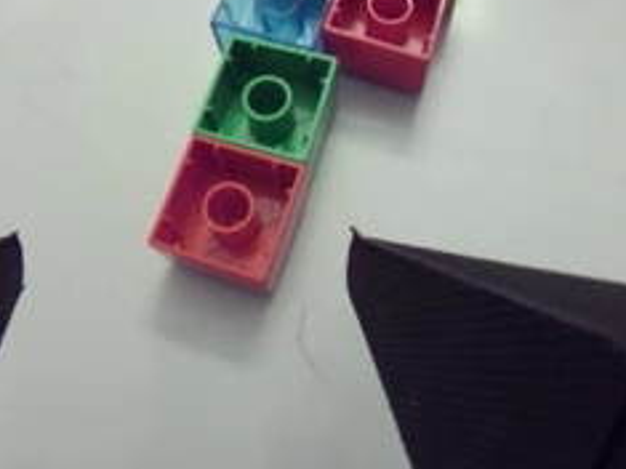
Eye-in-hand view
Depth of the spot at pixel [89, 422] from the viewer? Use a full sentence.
Looking through the camera, the spot at pixel [89, 422] is about 15.8 centimetres away.
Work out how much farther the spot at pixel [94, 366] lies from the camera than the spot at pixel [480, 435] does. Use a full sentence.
How much farther the spot at pixel [94, 366] is than the spot at pixel [480, 435] from the camera: 8.3 centimetres.
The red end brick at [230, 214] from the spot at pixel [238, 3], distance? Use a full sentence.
The distance from the red end brick at [230, 214] to the spot at pixel [238, 3] is 6.3 centimetres.
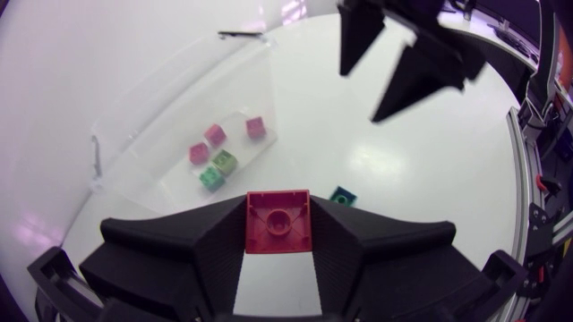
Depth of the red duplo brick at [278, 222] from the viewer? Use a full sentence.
Looking through the camera, the red duplo brick at [278, 222] is about 9.6 centimetres away.
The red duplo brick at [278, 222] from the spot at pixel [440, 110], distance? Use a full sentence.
The distance from the red duplo brick at [278, 222] to the spot at pixel [440, 110] is 42.3 centimetres.
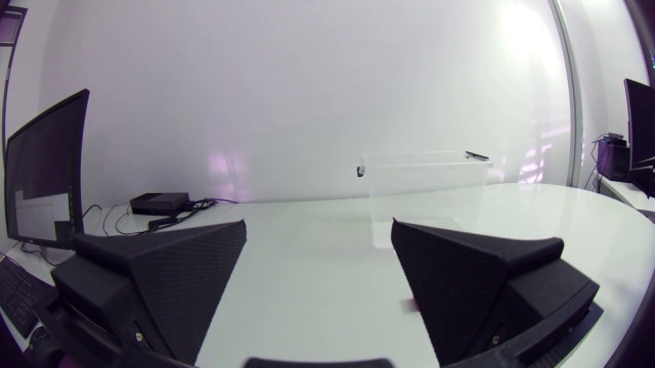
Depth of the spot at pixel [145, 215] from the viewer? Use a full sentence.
Looking through the camera, the spot at pixel [145, 215] is about 68.5 centimetres away.
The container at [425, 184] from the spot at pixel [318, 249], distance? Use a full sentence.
The distance from the container at [425, 184] to the spot at pixel [318, 249] is 25.4 centimetres.
